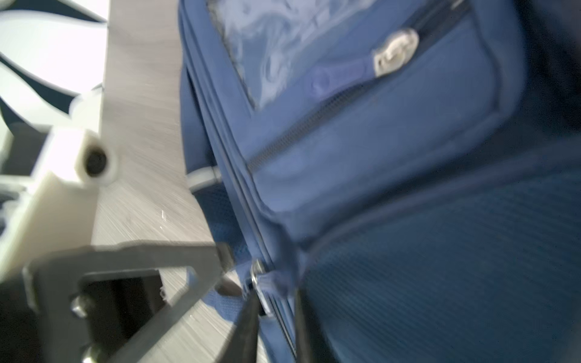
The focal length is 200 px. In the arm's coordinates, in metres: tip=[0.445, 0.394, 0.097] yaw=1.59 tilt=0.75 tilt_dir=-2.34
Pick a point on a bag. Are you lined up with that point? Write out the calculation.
Bag: pixel (384, 124)
Spot straight below the gripper: (283, 298)
Offset right in the image ≈ 0.042 m
Offset up in the image ≈ 0.071 m
Image right, in the arm's axes = (cos(yaw), sin(yaw)) = (cos(1.59), sin(1.59)) = (-0.019, 1.000)
Image up, in the arm's axes = (-sin(yaw), cos(yaw)) = (-1.000, -0.019)
Move = offset right × image right + offset up × image up = 0.042 × (-0.019, 1.000) + 0.071 × (-1.000, -0.019) = (-0.072, 0.041) m
Goal = tip + move = (0.445, 0.394) + (-0.072, 0.041) = (0.373, 0.435) m
Length of the move = √((-0.072)² + 0.041²) = 0.083 m
Lined up (within 0.02 m)? 0.083 ≥ 0.02, so no
